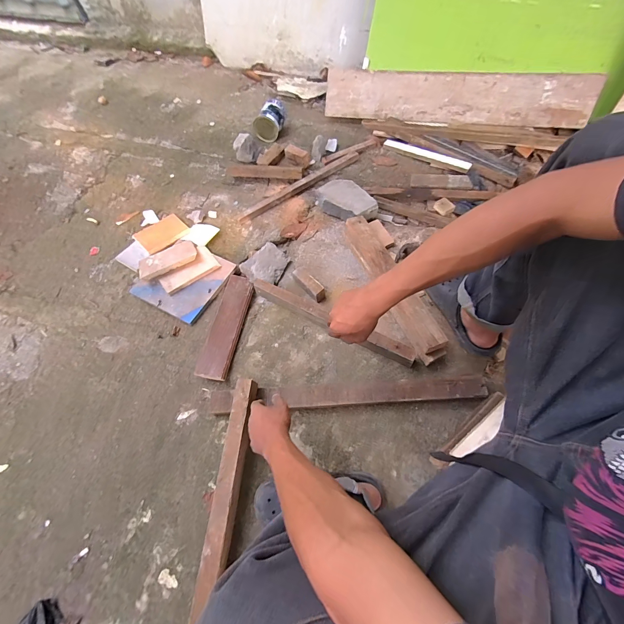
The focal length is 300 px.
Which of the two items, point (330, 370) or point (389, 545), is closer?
point (389, 545)

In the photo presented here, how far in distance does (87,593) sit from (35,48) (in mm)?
2727

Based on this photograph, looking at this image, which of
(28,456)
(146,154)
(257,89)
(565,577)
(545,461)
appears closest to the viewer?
(565,577)

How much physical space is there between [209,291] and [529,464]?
2.874 feet

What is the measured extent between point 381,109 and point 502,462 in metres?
1.413

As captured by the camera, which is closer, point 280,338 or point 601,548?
point 601,548

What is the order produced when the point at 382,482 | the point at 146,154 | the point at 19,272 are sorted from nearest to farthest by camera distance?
the point at 382,482 → the point at 19,272 → the point at 146,154

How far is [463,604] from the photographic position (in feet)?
0.875

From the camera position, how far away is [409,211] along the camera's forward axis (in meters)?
1.074

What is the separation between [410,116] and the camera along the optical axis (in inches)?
51.63

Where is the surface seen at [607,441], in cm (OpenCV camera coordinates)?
(30.6, 13.3, 31.3)

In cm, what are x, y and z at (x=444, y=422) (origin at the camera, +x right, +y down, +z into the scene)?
(32.5, 27.3, 74.6)

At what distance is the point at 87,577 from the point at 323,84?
1938mm

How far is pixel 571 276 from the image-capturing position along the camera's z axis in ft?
1.184

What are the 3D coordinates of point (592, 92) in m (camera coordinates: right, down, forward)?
(1.092, -0.856, 1.180)

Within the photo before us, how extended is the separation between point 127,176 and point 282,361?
1073mm

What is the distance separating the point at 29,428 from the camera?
0.815 m

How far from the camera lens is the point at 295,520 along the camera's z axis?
306 mm

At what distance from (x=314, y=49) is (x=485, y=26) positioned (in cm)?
74.0

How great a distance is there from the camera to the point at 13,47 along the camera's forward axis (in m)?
1.801

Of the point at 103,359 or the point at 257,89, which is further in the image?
the point at 257,89

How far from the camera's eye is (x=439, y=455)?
0.479 metres

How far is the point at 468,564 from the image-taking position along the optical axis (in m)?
0.285
